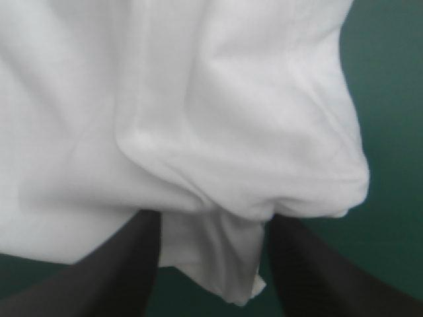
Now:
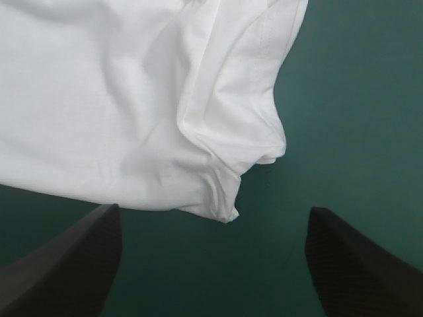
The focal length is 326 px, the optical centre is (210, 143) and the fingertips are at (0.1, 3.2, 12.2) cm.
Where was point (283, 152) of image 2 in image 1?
[365, 193]
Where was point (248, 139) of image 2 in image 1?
[286, 162]
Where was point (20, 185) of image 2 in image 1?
out of view
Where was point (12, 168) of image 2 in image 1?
out of view
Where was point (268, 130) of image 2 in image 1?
[332, 142]
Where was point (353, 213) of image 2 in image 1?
out of view
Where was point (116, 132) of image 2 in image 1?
[19, 135]
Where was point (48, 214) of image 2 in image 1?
out of view
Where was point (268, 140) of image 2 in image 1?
[334, 166]
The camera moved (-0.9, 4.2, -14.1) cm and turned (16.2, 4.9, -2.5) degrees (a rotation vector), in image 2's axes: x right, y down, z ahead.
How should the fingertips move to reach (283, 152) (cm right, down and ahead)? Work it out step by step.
Same point in image 1: (365, 193)
Lens distortion: small
Corrected for the turn = (365, 193) rotated by (-16.2, -4.9, 2.5) degrees = (340, 297)
Parallax in y = 297 - 152 = 145 px
Pixels from centre = 297 - 143 = 154 px
Depth = (focal length × move down - pixels from centre × move ahead) / parallax = (326 × 4.2 - 154 × (-14.1)) / 145 = (1369.2 - (-2171.4)) / 145 = 3540.6 / 145 = 24.4 cm
Right of the camera = (x - centre x) × depth / focal length = (283 - 210) × 24.4 / 326 = 5.5 cm
Down from the camera = (y - centre y) × depth / focal length = (152 - 143) × 24.4 / 326 = 0.7 cm
From the fingertips = (right, down, depth) - fingertips = (5.5, 0.7, 24.4) - (0.1, 3.2, 12.2) = (5.4, -2.5, 12.2) cm
Would closing now pinch that exact spot? no
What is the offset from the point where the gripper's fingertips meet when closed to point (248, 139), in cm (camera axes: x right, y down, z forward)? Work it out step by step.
Same point in image 1: (286, 162)
Lens distortion: small
Corrected for the turn = (286, 162) rotated by (-16.2, -4.9, 2.5) degrees = (258, 260)
Parallax in y = 260 - 139 = 121 px
Pixels from centre = 260 - 143 = 117 px
Depth = (focal length × move down - pixels from centre × move ahead) / parallax = (326 × 4.2 - 117 × (-14.1)) / 121 = (1369.2 - (-1649.7)) / 121 = 3018.9 / 121 = 24.9 cm
Right of the camera = (x - centre x) × depth / focal length = (248 - 210) × 24.9 / 326 = 2.9 cm
Down from the camera = (y - centre y) × depth / focal length = (139 - 143) × 24.9 / 326 = -0.3 cm
From the fingertips = (right, down, depth) - fingertips = (2.9, -0.3, 24.9) - (0.1, 3.2, 12.2) = (2.8, -3.5, 12.7) cm
Would closing now pinch that exact spot? no
